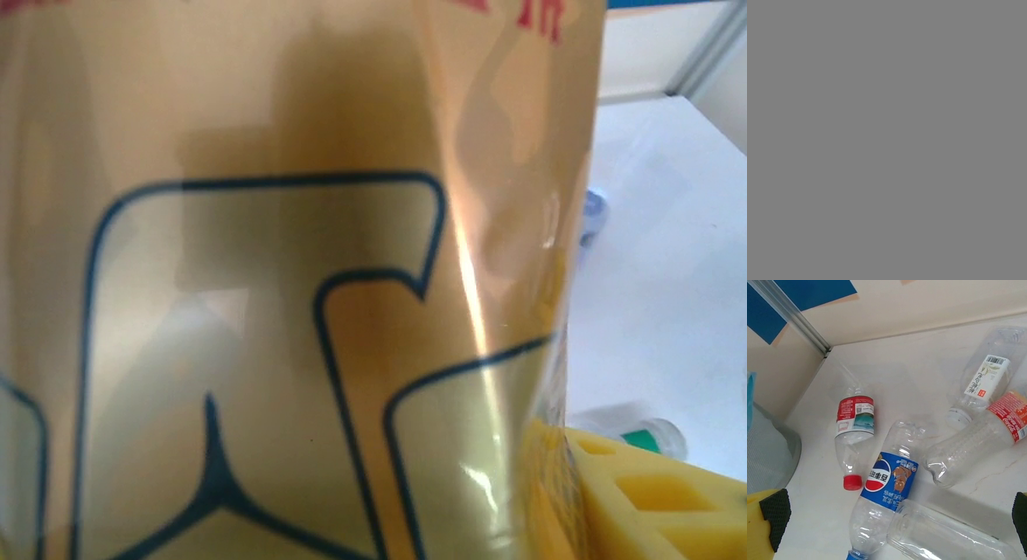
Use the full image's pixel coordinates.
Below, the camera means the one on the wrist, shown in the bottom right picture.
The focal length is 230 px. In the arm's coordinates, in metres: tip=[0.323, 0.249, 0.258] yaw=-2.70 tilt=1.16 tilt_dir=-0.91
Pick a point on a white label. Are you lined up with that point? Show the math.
White label: at (987, 376)
Spot straight below the gripper: (992, 559)
Error right in the image: about 0.052 m, after correcting for the viewing angle (in raw pixels, the point is left of the landing spot)
Error up in the image: about 0.236 m
Image right, in the arm's axes = (cos(yaw), sin(yaw)) = (cos(-2.70), sin(-2.70)) = (-0.904, -0.427)
Image up, in the arm's axes = (-sin(yaw), cos(yaw)) = (0.427, -0.904)
Move = error right * image right + error up * image up = 0.052 * (-0.904, -0.427) + 0.236 * (0.427, -0.904) = (0.054, -0.236) m
Goal = tip + move = (0.323, 0.249) + (0.054, -0.236) = (0.377, 0.013) m
Distance to move = sqrt(0.054^2 + (-0.236)^2) = 0.242 m
Lined up (within 0.02 m)? 0.242 >= 0.02, so no
